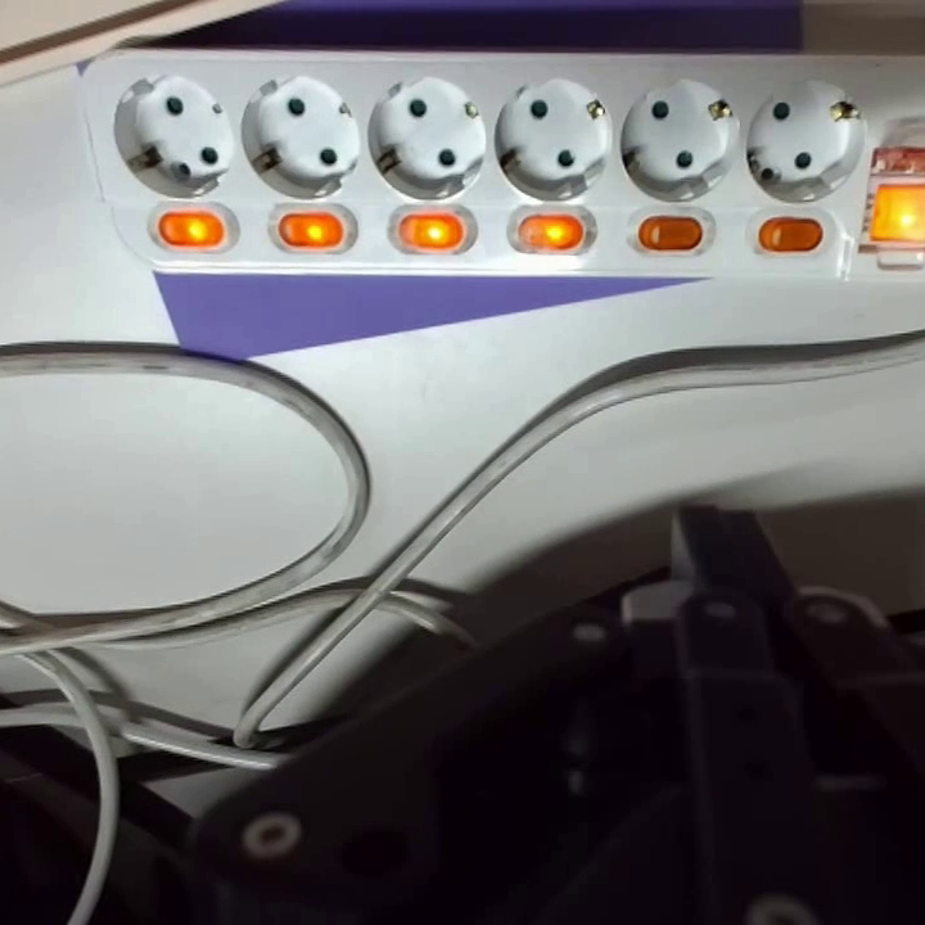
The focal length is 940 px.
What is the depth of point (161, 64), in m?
0.30
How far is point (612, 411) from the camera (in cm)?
40.0
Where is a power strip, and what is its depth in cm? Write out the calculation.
Pixel: (293, 162)
Edges: (556, 274), (558, 55)
Size in pixels = √((558 − 556)² + (274 − 55)²) = 219 px
Physical size ≈ 7.2 cm
Distance from the camera = focal length × physical size / size in pixels = 940 × 7.2 / 219 = 30.9 cm
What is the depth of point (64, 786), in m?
0.47
